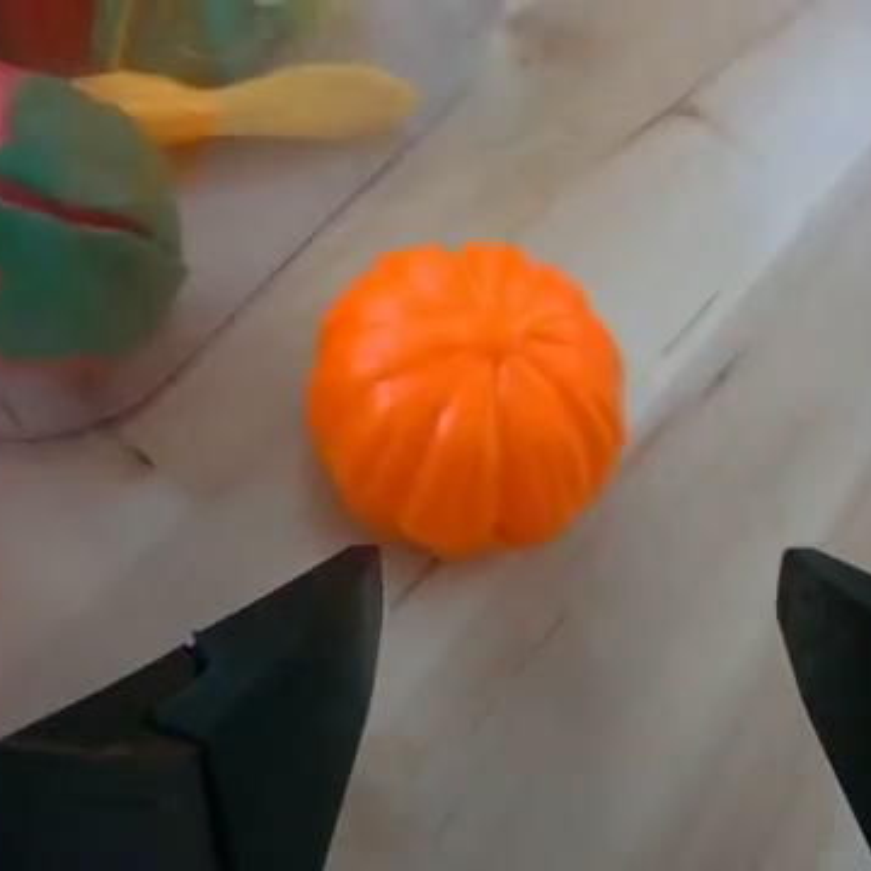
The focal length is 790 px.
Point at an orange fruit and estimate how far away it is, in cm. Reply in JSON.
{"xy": [465, 393], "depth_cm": 11.1}
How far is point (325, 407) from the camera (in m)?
0.117
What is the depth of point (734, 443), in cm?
16.6
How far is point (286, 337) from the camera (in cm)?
14.7
